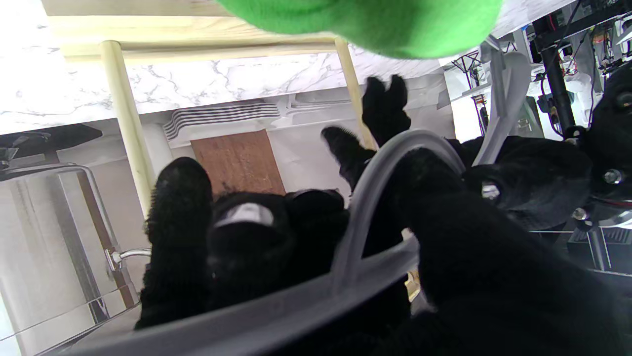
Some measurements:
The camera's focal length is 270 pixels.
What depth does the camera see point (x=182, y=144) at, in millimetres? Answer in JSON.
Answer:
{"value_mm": 475}
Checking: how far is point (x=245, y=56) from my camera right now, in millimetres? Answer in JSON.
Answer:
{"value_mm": 318}
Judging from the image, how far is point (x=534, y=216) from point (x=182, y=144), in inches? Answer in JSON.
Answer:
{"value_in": 19.1}
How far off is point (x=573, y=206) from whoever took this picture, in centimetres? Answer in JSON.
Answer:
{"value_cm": 16.3}
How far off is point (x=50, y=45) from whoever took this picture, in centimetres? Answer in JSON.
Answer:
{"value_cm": 21.7}
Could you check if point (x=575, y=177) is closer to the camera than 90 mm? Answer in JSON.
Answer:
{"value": false}
